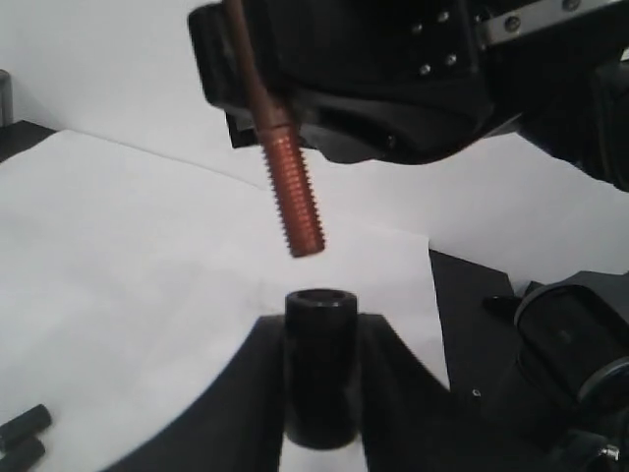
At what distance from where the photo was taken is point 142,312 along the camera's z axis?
481 mm

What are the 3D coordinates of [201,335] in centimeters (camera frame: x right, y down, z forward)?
(-11.0, 11.8, 47.4)

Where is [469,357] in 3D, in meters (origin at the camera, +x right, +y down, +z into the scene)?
(0.170, 0.157, 0.539)

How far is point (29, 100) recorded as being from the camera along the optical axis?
2.443 ft

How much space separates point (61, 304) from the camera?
1.518ft

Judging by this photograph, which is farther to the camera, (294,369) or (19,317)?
(19,317)

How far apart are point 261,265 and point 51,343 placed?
23.9cm

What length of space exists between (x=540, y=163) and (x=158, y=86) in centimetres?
52.9

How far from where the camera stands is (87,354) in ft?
1.39

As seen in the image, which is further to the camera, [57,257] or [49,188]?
[49,188]

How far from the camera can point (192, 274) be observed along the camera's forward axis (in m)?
0.55

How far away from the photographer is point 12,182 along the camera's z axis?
0.60 m

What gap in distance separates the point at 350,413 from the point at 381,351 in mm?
21

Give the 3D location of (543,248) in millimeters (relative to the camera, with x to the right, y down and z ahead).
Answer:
(323, 47, 691)

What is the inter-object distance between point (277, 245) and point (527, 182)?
0.34 m

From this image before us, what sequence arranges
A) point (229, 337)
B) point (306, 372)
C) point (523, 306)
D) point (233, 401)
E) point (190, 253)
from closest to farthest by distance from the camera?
point (233, 401), point (306, 372), point (523, 306), point (229, 337), point (190, 253)

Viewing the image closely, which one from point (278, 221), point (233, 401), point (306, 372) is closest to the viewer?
point (233, 401)

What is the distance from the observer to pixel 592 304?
0.38 metres

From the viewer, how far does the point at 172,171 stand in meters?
0.73

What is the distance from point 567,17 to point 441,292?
1.723 feet

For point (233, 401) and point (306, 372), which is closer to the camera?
point (233, 401)

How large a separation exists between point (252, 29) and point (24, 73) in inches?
29.40

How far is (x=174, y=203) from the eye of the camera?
25.89 inches
